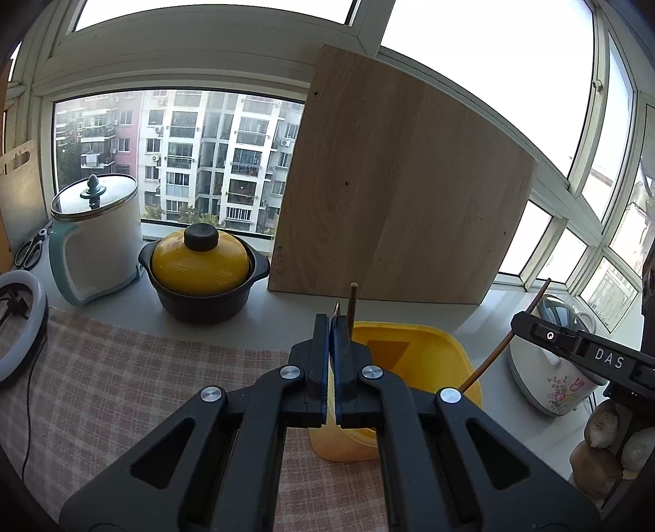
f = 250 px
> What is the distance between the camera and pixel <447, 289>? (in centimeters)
53.6
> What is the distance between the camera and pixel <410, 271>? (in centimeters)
48.4
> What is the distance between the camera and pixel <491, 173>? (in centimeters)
41.7
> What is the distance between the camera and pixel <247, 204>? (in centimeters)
49.3
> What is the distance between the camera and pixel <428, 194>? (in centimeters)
41.2
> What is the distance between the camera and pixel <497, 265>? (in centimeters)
54.5
